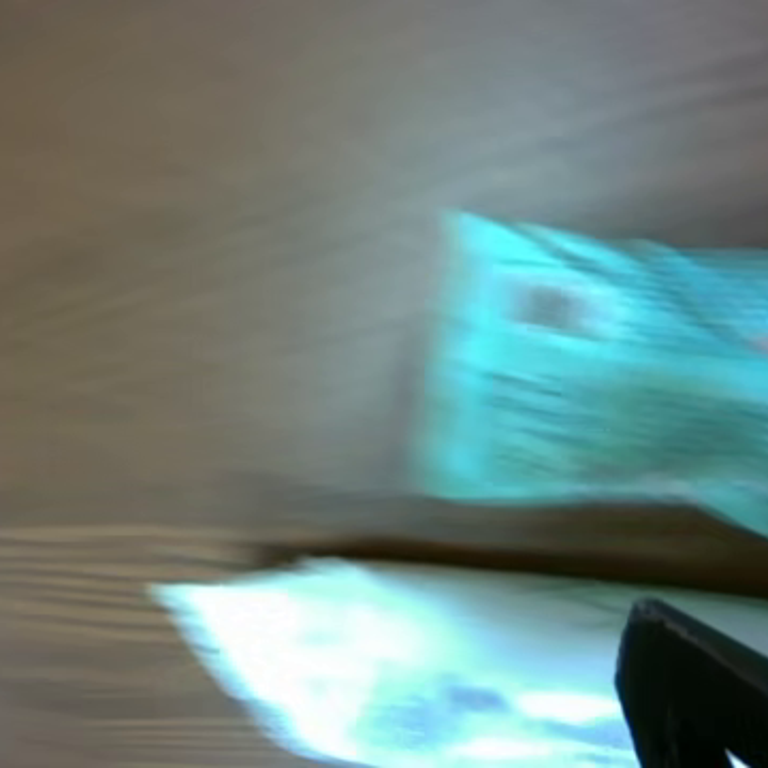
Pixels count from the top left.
### If the hand keeps moving straight where it points, how far until the fingertips are level with the teal packet at pixel 694,395 (centimetres)? A rough figure will do. Digits only.
12

### Distance the end effector must still advance to draw even with the tube at pixel 459,662 (centimetres)? A rough figure will do. Digits only.
9

### how far left or right do the fingers have to go to be in line with the tube at pixel 459,662
Answer in centimetres. A rough figure will do.
right 6

### Where does the tube at pixel 459,662 lie vertically with respect to the gripper's line of approach, according to the wrist camera (centimetres)? A rough figure will do.
down 10

